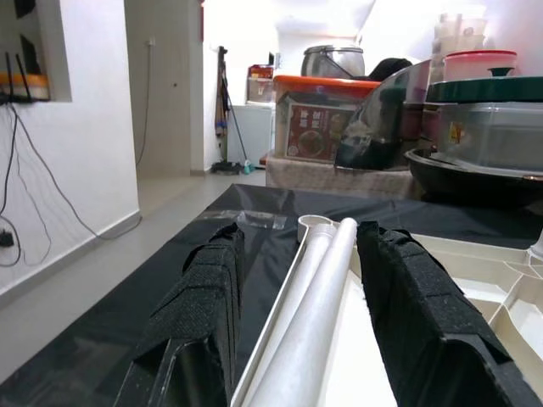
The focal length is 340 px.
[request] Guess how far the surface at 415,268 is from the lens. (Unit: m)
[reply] Approx. 0.074m
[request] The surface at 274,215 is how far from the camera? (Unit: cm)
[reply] Approx. 61.9cm
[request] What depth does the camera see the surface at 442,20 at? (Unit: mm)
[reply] Approx. 1218mm
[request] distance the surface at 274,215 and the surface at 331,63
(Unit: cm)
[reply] Approx. 116.5cm
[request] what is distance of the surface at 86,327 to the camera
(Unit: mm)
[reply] Approx. 315mm
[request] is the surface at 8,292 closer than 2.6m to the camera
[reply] Yes
